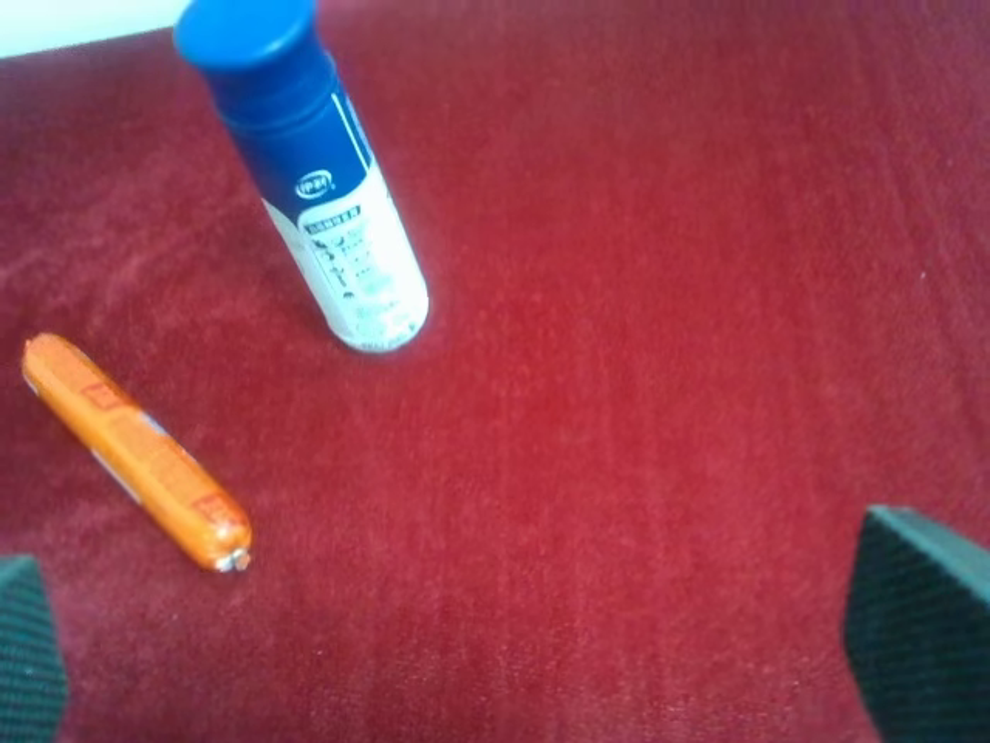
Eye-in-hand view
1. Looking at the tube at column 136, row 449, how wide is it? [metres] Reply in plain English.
0.029 m wide.
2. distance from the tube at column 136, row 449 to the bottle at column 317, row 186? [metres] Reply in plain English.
~0.150 m
